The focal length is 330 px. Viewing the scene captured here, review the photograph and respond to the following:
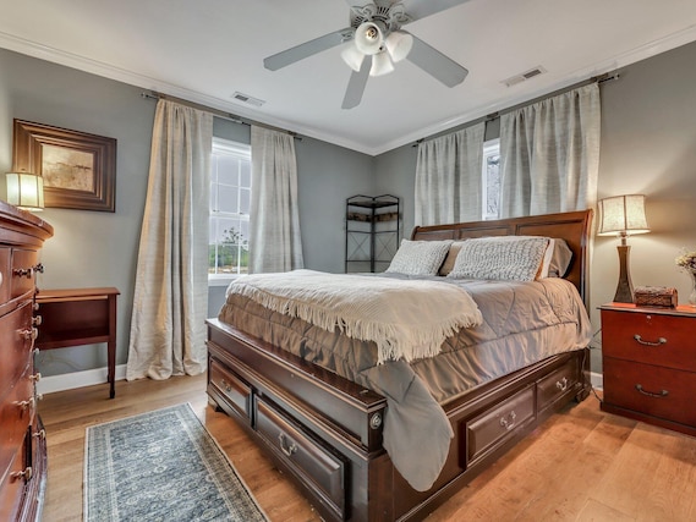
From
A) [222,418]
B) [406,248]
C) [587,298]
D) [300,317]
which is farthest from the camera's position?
[406,248]

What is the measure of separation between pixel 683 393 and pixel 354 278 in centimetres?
209

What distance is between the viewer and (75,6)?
206 centimetres

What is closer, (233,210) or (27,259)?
(27,259)

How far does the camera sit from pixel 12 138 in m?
2.37

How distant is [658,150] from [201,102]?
12.9 feet

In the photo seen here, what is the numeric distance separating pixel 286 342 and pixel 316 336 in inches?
10.2

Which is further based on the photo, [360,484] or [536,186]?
[536,186]

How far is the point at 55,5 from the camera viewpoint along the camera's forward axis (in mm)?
2045

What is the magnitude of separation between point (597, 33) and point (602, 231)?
139 centimetres

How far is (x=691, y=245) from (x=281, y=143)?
3.70 m

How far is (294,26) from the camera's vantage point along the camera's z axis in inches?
88.8

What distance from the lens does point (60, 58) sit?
2.53 m

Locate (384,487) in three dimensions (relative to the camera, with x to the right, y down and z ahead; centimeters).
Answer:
(13, 79, 114)

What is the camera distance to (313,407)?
1341mm

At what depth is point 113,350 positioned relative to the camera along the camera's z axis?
7.86ft

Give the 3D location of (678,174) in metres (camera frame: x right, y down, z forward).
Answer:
(2.38, -0.63, 2.41)

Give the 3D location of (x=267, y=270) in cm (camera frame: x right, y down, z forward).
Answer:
(-91, 11, 364)

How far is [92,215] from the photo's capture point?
8.85 feet

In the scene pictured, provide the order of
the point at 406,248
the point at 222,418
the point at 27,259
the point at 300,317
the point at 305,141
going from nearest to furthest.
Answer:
1. the point at 27,259
2. the point at 300,317
3. the point at 222,418
4. the point at 406,248
5. the point at 305,141

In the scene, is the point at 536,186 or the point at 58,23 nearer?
the point at 58,23

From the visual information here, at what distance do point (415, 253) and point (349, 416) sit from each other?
2.17m

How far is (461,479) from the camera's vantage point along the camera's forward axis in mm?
1417
